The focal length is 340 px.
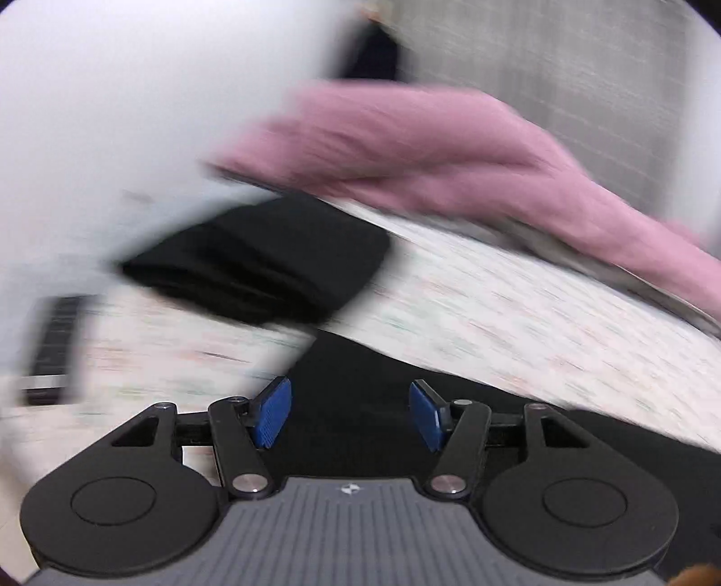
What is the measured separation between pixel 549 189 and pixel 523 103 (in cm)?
176.4

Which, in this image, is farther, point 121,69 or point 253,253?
point 121,69

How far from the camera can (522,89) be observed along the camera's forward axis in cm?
170.3

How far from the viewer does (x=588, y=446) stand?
0.215 ft

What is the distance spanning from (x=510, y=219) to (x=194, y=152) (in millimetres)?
1149

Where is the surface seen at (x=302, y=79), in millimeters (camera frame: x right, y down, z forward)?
(-271, -1322, 1594)

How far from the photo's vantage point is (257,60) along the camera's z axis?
1222 millimetres

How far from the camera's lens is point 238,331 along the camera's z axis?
0.347 metres

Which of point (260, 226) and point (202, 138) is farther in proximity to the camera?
point (202, 138)

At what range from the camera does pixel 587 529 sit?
0.126 ft

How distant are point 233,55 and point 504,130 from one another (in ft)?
3.868

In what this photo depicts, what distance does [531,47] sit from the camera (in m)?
1.501

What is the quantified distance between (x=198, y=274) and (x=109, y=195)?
861 millimetres

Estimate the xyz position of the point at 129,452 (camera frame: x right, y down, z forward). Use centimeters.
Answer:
(-5.2, 3.4, 6.1)

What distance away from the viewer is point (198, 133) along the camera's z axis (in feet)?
3.608

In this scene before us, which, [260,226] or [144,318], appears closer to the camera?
[144,318]

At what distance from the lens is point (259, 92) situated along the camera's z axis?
1.317 m

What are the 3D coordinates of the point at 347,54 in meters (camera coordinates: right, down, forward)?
(-0.016, -1.715, 1.789)

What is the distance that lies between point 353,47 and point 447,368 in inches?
90.72

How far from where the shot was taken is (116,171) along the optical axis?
0.834 metres

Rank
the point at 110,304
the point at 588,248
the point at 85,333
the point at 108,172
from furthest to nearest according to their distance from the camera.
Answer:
the point at 108,172
the point at 588,248
the point at 110,304
the point at 85,333

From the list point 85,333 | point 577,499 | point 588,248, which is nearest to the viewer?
point 577,499

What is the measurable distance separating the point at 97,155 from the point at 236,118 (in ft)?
2.225
